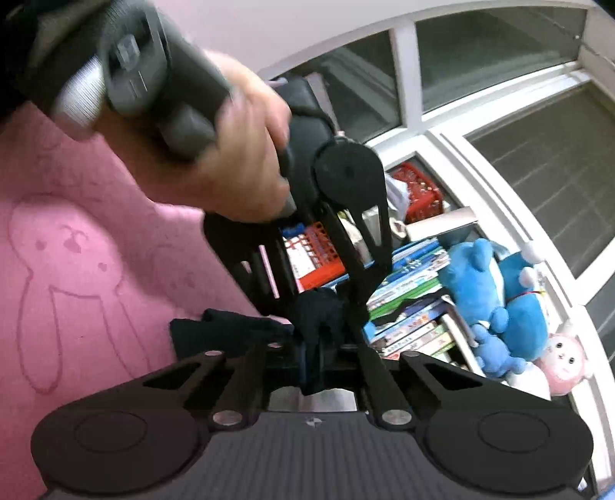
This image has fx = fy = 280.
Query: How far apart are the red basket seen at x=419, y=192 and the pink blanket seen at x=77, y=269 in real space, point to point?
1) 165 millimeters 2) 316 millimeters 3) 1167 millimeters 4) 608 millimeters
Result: 4
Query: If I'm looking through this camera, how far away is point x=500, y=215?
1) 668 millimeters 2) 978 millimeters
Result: 1
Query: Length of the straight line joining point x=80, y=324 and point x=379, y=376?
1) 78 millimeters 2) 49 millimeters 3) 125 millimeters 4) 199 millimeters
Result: 3
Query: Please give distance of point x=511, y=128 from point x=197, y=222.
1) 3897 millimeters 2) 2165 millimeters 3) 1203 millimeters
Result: 3
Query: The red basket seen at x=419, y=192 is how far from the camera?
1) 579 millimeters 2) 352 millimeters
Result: 1
